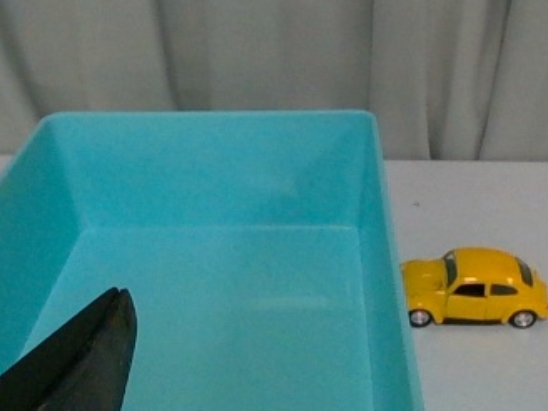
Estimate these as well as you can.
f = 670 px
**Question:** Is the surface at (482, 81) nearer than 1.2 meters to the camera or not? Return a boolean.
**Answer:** true

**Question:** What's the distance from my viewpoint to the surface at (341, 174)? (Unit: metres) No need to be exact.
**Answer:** 0.50 meters

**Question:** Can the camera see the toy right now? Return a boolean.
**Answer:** true

